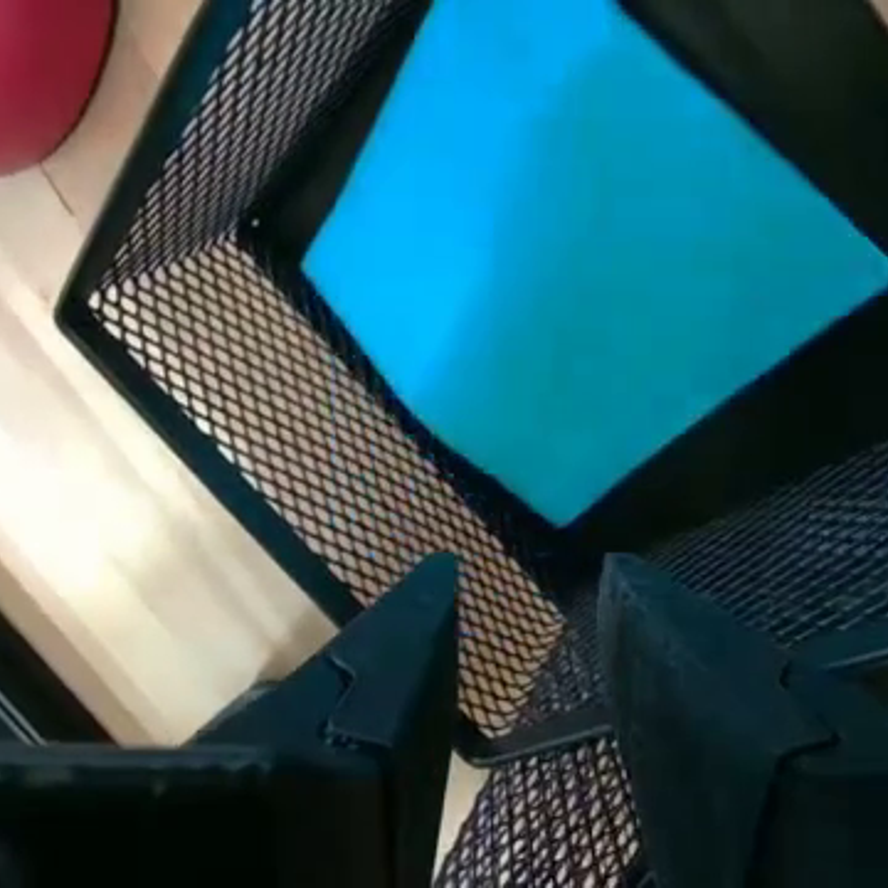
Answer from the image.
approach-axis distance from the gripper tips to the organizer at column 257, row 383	39 mm
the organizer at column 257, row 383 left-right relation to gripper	left
